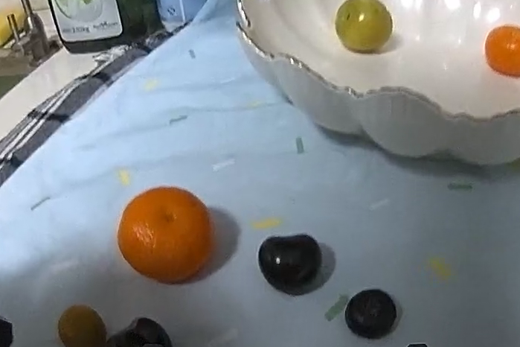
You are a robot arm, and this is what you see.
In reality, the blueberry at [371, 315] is 2.2 cm wide.
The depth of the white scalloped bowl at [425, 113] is 20.3 cm.
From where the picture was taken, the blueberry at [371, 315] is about 18.7 cm away.
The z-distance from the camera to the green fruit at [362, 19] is 33.6 cm.
